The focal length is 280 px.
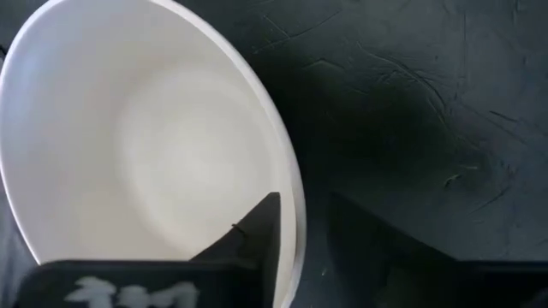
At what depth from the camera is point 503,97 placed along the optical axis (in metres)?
0.120

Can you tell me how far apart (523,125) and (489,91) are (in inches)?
0.81

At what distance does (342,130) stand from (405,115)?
0.106ft

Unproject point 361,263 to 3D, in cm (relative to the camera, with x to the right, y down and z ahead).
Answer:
(2.3, 2.9, 7.2)

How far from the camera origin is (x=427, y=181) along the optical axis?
140 millimetres

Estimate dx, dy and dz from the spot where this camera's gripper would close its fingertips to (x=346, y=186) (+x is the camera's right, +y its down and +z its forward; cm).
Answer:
(3.0, -0.1, 4.8)

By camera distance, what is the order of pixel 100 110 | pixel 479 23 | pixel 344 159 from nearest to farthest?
pixel 479 23 → pixel 344 159 → pixel 100 110

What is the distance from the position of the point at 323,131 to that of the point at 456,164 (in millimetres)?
68

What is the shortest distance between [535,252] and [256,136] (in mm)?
148

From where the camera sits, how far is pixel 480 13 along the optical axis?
0.382 feet

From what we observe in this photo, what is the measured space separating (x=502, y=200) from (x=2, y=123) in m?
0.261

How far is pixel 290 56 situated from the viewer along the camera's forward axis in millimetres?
153

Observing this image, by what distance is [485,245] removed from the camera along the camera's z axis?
0.446 ft

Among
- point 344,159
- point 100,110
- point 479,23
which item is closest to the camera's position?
point 479,23

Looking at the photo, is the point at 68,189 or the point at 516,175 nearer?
the point at 516,175

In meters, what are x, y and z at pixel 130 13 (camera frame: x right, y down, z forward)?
(-0.068, -0.067, 0.129)

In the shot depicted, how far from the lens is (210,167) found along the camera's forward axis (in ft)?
0.597

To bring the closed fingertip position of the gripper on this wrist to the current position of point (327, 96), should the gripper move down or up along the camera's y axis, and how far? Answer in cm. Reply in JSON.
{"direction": "up", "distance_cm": 5.0}

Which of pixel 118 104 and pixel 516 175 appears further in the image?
pixel 118 104

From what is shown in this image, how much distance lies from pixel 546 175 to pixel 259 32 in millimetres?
155

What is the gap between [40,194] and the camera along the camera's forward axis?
0.557 ft

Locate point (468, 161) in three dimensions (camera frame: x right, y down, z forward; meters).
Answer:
(0.092, 0.003, 0.130)

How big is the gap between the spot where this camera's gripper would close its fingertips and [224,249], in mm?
52

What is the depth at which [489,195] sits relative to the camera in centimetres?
13.1

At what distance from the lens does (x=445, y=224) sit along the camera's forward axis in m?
0.141

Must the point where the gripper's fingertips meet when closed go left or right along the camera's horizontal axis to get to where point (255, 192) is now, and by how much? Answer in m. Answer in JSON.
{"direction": "left", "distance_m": 0.023}
